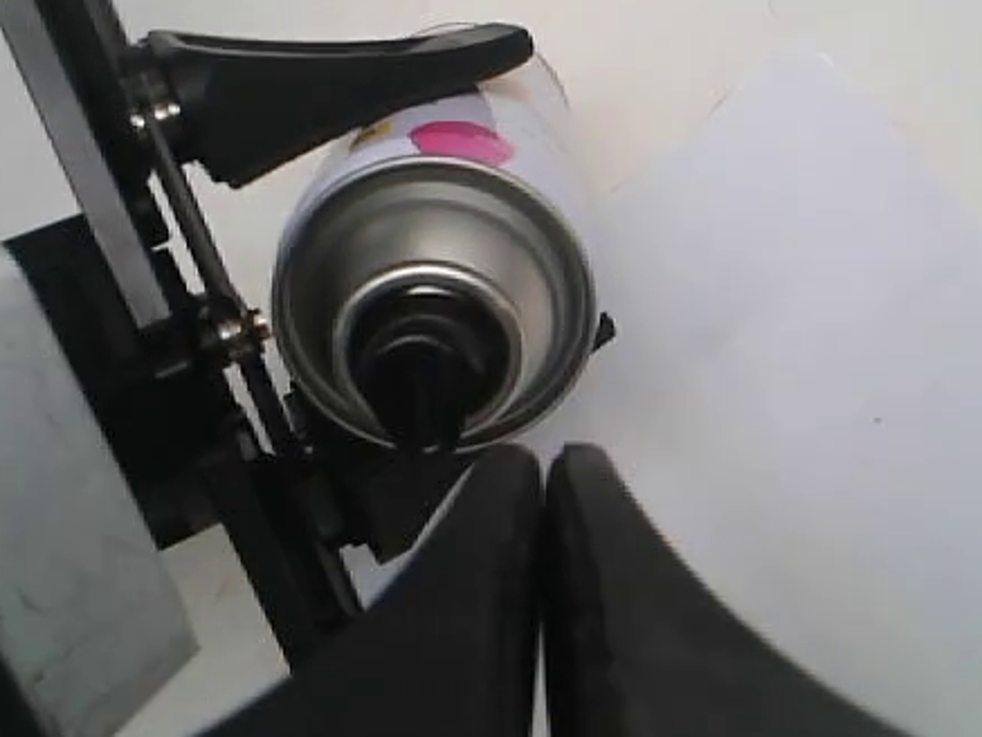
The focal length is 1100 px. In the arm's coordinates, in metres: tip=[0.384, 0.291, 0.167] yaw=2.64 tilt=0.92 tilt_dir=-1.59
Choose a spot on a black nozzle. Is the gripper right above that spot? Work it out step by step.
Black nozzle: pixel (425, 347)
Spot straight below the gripper: (918, 695)
Offset right in the picture ≈ -0.043 m
Offset up in the picture ≈ 0.047 m
Picture right, in the arm's axes = (cos(yaw), sin(yaw)) = (cos(2.64), sin(2.64)) = (-0.877, 0.481)
Picture up, in the arm's axes = (-sin(yaw), cos(yaw)) = (-0.481, -0.877)
Move = offset right · picture right + offset up · picture up = -0.043 · (-0.877, 0.481) + 0.047 · (-0.481, -0.877) = (0.015, -0.062) m
New position = tip + move = (0.384, 0.291) + (0.015, -0.062) = (0.399, 0.229) m
Distance to move = √(0.015² + (-0.062)²) = 0.064 m
Lined up (within 0.02 m)? 0.064 ≥ 0.02, so no
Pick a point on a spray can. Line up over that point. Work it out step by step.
Spray can: pixel (434, 302)
Spot straight below the gripper: (918, 695)
Offset right in the picture ≈ -0.044 m
Offset up in the picture ≈ 0.057 m
Picture right, in the arm's axes = (cos(yaw), sin(yaw)) = (cos(2.64), sin(2.64)) = (-0.877, 0.481)
Picture up, in the arm's axes = (-sin(yaw), cos(yaw)) = (-0.481, -0.877)
Move = offset right · picture right + offset up · picture up = -0.044 · (-0.877, 0.481) + 0.057 · (-0.481, -0.877) = (0.011, -0.071) m
New position = tip + move = (0.384, 0.291) + (0.011, -0.071) = (0.395, 0.220) m
Distance to move = √(0.011² + (-0.071)²) = 0.072 m
Lined up before moving (within 0.02 m)? 0.072 ≥ 0.02, so no
